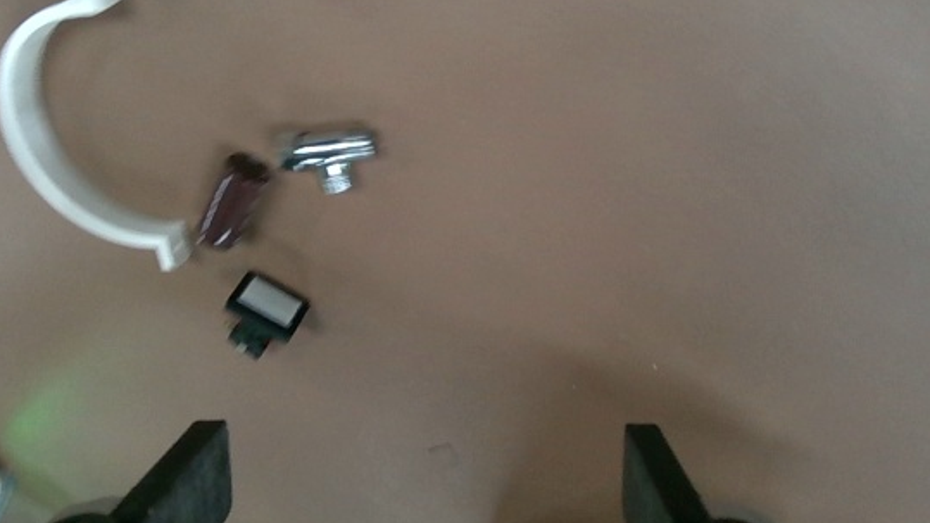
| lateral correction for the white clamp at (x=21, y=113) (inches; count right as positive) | -10.8 |
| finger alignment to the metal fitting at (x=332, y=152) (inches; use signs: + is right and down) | (-2.8, -2.9) |
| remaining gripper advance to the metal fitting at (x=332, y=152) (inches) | 9.7 |
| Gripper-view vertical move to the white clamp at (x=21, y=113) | up |
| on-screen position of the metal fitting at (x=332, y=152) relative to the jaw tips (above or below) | above |
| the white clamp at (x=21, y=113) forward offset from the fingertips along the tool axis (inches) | 10.6 |
